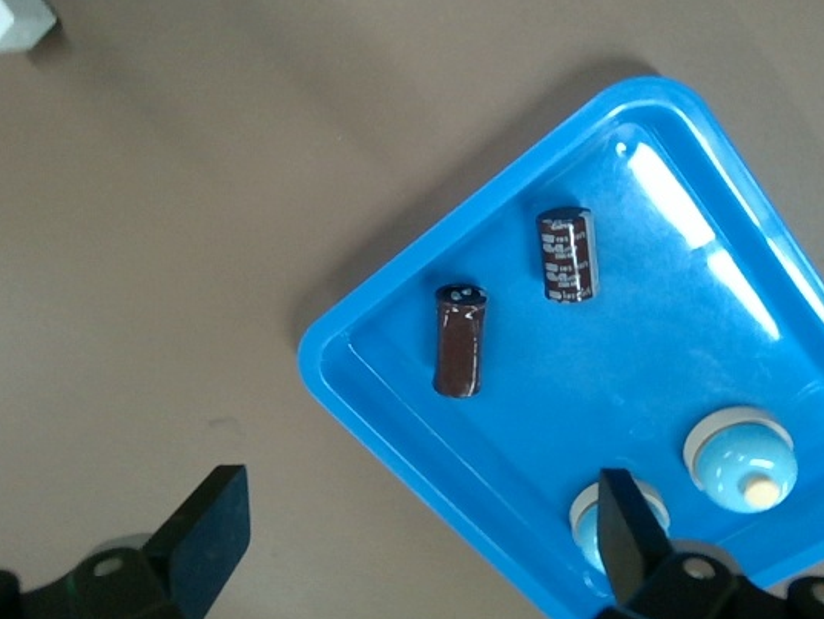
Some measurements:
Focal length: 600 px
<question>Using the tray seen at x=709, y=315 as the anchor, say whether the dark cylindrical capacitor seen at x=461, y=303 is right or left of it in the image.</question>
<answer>left</answer>
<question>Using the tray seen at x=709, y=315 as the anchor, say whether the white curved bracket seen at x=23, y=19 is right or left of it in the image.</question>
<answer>left</answer>
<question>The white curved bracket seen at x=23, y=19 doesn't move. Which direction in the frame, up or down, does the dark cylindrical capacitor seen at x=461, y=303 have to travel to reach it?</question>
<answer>up</answer>
